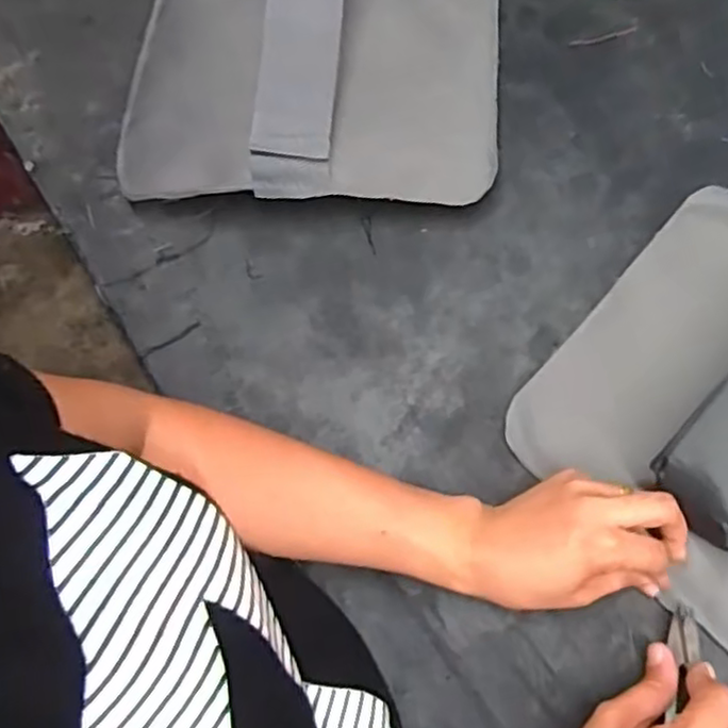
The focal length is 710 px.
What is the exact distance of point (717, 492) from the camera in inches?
13.85

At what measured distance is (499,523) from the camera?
15.44 inches

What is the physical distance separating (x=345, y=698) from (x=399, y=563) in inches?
2.98

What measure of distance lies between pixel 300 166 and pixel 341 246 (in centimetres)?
6.1

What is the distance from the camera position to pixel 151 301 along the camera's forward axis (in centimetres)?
52.5

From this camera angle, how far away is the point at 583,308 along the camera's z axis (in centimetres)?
46.2

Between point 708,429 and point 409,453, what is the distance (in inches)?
7.28

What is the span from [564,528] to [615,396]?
0.377ft

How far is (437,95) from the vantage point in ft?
1.614

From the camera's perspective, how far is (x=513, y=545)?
1.241 feet

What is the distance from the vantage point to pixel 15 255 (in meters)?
1.552

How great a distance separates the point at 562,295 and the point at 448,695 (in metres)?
0.259

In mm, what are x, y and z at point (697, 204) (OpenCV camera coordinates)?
(217, -103, 425)

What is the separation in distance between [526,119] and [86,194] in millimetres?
326

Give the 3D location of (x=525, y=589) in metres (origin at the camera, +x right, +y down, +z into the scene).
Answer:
(0.090, 0.121, 0.377)

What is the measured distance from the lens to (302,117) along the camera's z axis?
48.0cm

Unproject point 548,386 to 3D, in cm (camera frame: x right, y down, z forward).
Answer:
(12.4, 1.5, 45.1)

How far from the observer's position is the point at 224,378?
0.495 metres
